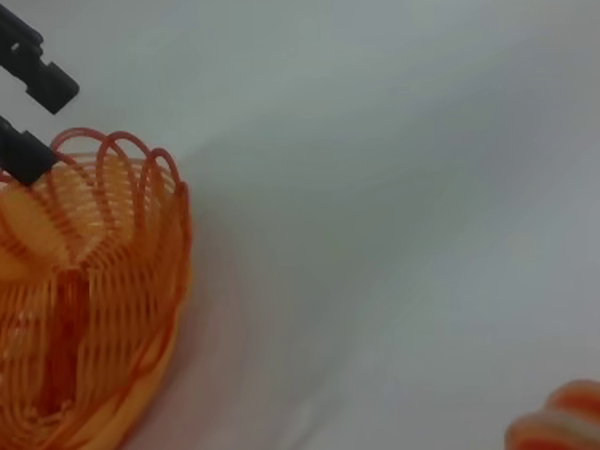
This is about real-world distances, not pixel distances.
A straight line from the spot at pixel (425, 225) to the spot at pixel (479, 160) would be 4 centimeters long.
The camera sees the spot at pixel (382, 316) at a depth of 37 centimeters.
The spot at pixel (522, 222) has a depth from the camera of 39 centimeters.
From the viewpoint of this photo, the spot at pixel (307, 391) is 35 centimeters away.
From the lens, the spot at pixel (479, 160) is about 42 centimeters away.
